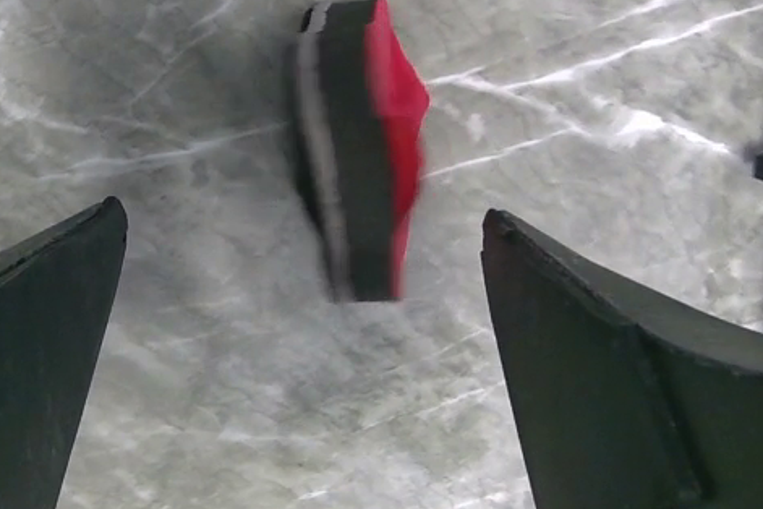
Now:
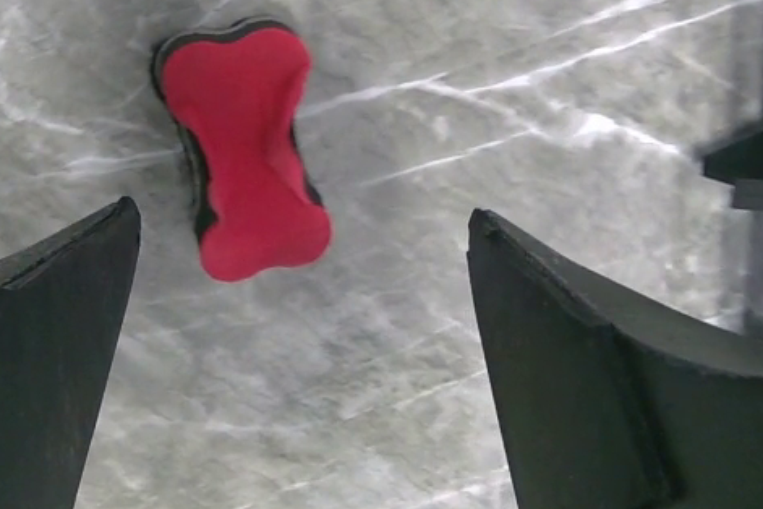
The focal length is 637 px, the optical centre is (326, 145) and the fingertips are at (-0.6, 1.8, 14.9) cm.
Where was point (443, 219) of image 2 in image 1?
[473, 223]
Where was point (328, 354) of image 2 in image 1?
[349, 362]
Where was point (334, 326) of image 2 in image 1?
[356, 334]
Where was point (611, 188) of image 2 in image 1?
[654, 190]
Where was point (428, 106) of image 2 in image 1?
[463, 102]
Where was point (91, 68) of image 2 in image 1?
[96, 63]
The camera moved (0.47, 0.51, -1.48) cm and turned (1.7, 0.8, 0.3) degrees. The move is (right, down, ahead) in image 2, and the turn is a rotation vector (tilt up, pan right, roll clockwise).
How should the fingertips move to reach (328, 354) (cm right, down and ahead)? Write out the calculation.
In image 1: (349, 362)
Lens distortion: small
Without the rotation = (349, 362) rotated by (-1.7, -0.8, -0.3) degrees = (341, 383)
Shift in y = 383 - 354 = 29 px
Pixels from centre = 383 - 145 = 238 px
Depth = (focal length * move down - pixels from centre * move ahead) / shift = (637 * 0.51 - 238 * (-1.48)) / 29 = (324.87 - (-352.24)) / 29 = 677.11 / 29 = 23.3 cm
Right of the camera = (x - centre x) * depth / focal length = (328 - 326) * 23.3 / 637 = 0.1 cm
Down from the camera = (y - centre y) * depth / focal length = (354 - 145) * 23.3 / 637 = 7.6 cm
From the fingertips = (right, down, depth) - fingertips = (0.1, 7.6, 23.3) - (-0.6, 1.8, 14.9) = (0.7, 5.8, 8.4) cm
Is that point where the fingertips would close? no
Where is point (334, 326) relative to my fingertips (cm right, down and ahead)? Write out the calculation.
In image 1: (356, 334)
Lens distortion: small
Without the rotation = (356, 334) rotated by (-1.7, -0.8, -0.3) degrees = (348, 354)
Shift in y = 354 - 326 = 28 px
Pixels from centre = 354 - 145 = 209 px
Depth = (focal length * move down - pixels from centre * move ahead) / shift = (637 * 0.51 - 209 * (-1.48)) / 28 = (324.87 - (-309.32)) / 28 = 634.19 / 28 = 22.6 cm
Right of the camera = (x - centre x) * depth / focal length = (334 - 326) * 22.6 / 637 = 0.3 cm
Down from the camera = (y - centre y) * depth / focal length = (326 - 145) * 22.6 / 637 = 6.4 cm
From the fingertips = (right, down, depth) - fingertips = (0.3, 6.4, 22.6) - (-0.6, 1.8, 14.9) = (0.9, 4.6, 7.7) cm
Is that point where the fingertips would close? no
